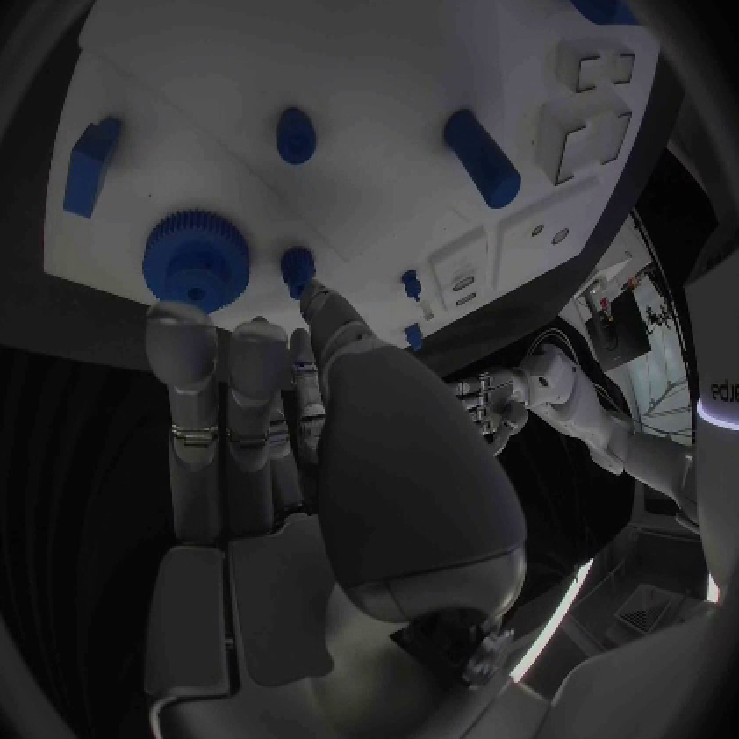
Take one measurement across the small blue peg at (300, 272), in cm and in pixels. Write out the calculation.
Physical size ≈ 2.1 cm
Opposite edges: (281, 272), (315, 272)
Size in the image = 315 - 281 = 34 px
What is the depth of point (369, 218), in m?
0.12
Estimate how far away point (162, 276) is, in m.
0.10
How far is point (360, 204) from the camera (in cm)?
10.7
